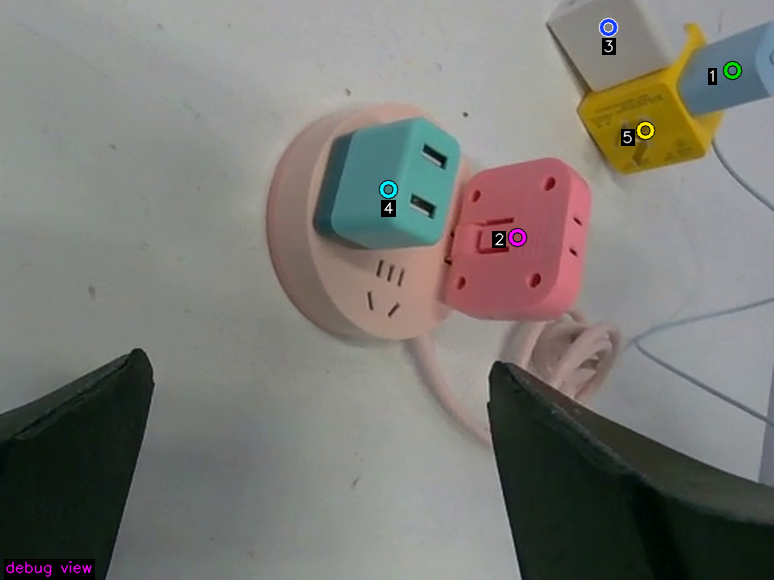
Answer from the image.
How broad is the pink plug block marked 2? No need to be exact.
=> Something like 0.06 meters.
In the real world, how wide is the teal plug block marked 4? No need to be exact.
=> Around 0.05 meters, I'd say.
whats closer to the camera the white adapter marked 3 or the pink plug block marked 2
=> the pink plug block
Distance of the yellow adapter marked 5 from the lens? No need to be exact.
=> Maybe 0.37 meters.
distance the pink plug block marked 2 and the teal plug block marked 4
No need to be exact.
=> It comes to 0.07 meters.
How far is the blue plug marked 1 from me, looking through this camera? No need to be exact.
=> The depth is 0.33 meters.
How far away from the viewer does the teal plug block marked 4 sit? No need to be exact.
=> That's 0.21 meters.
